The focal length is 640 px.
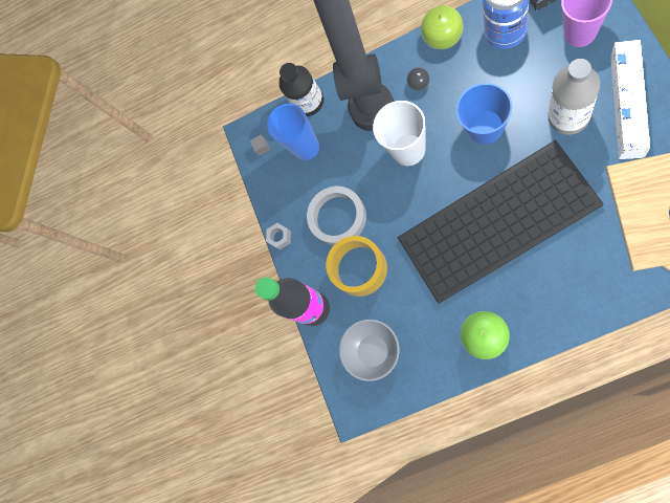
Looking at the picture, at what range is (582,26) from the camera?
1.00 meters

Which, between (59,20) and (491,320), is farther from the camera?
(59,20)

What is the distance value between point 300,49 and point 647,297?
50.65 inches

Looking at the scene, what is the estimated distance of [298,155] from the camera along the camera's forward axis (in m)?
1.13

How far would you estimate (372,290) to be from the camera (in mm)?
1065

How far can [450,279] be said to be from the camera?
1.03m

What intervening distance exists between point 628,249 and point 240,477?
1.26m

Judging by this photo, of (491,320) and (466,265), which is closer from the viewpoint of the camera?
(491,320)

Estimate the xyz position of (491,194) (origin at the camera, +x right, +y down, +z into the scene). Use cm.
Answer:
(25.5, -9.3, 104.7)

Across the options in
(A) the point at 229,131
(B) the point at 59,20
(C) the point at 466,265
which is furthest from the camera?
(B) the point at 59,20

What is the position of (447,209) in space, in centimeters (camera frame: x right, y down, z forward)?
(18.6, -7.0, 106.3)

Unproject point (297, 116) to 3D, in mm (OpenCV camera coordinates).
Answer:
(-64, -230, 1099)

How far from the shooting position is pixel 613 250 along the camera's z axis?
3.273 ft

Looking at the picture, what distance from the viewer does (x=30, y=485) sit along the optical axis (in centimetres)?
183.5

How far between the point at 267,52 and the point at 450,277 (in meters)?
1.17

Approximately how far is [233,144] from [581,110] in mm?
609

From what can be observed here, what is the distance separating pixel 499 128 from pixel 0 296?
1.67 m

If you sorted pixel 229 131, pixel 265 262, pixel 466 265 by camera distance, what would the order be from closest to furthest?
pixel 466 265, pixel 229 131, pixel 265 262

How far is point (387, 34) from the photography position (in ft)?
6.07

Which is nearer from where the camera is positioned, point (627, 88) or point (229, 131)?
point (627, 88)

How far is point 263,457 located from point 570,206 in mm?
1062

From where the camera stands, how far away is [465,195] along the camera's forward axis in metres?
1.06

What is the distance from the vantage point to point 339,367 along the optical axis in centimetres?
106.8
